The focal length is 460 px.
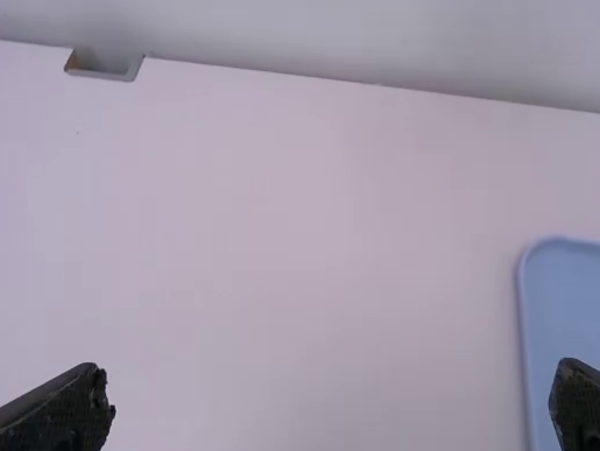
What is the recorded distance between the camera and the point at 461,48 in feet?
1.265

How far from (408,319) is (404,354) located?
0.078 ft

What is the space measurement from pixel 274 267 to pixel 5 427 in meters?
0.257

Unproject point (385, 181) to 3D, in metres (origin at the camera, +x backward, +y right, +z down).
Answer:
(-0.361, 0.068, -0.035)

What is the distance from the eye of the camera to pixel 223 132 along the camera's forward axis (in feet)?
1.255

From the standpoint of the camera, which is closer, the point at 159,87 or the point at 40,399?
the point at 40,399

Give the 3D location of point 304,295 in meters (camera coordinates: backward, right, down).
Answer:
(-0.317, 0.004, 0.048)

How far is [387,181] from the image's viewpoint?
0.361m

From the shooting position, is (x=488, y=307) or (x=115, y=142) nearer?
(x=488, y=307)

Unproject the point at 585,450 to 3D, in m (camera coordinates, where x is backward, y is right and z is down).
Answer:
(-0.080, 0.052, 0.041)

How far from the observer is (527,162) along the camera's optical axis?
37.0 centimetres

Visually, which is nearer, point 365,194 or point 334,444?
point 334,444

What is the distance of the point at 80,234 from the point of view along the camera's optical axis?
0.338 m

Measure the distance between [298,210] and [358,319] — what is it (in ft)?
0.309

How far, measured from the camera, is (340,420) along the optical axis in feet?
0.919

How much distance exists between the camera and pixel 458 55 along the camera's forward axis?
1.286ft

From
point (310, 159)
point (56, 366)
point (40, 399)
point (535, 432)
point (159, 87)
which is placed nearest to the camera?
point (40, 399)

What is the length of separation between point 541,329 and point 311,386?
161 millimetres

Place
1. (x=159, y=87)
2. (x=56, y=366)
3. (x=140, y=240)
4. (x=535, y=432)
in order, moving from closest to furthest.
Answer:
(x=535, y=432)
(x=56, y=366)
(x=140, y=240)
(x=159, y=87)

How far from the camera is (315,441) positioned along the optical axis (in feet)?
0.902

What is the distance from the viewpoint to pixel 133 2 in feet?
1.308

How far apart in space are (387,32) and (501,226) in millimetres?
189

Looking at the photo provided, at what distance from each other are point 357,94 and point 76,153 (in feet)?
0.782
